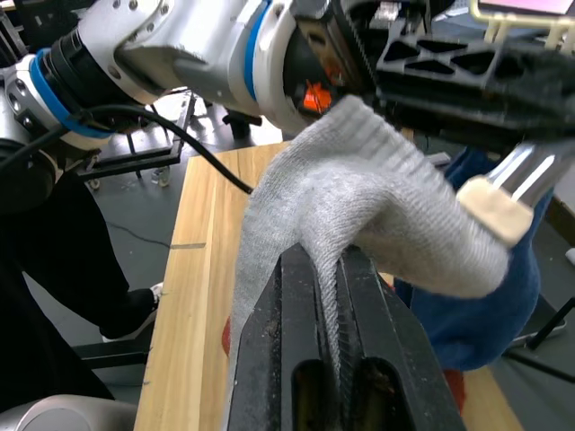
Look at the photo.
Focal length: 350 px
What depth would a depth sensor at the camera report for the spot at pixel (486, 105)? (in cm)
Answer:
9.9
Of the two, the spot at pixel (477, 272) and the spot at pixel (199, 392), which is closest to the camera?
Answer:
spot at pixel (477, 272)
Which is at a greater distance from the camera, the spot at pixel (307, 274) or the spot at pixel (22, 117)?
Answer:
spot at pixel (22, 117)
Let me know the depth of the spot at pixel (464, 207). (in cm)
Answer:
9.5
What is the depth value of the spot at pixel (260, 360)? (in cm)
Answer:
6.0
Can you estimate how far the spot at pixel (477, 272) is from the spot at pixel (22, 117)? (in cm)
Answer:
26.0
